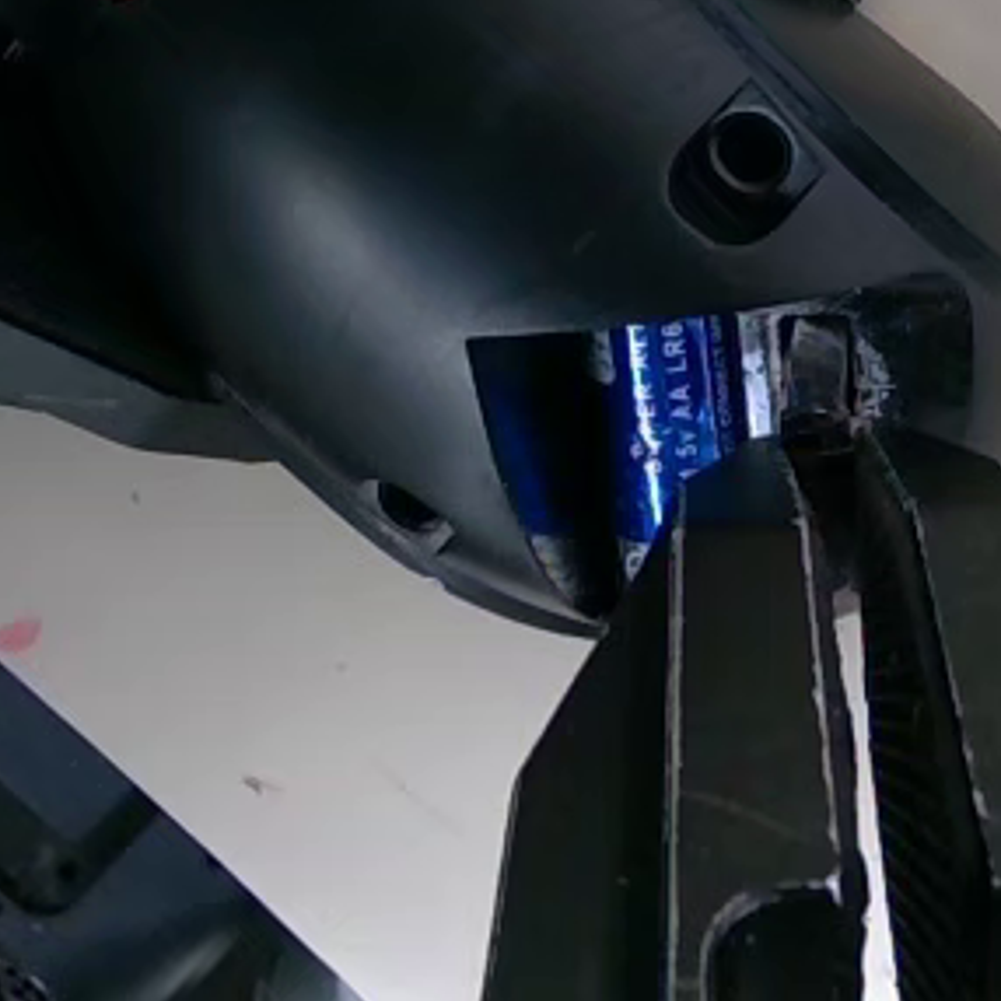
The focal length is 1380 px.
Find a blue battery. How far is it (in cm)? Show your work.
Position in the image: (673, 379)
Edges: (612, 452), (761, 432)
Size in pixels = sqrt((761 - 612)**2 + (452 - 432)**2) = 150 px
Real size ~ 1.2 cm
Depth = focal length * real size / size in pixels = 1380 * 1.2 / 150 = 11.0 cm
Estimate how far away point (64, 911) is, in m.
0.324
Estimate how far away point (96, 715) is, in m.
0.172
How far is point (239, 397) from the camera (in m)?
0.114
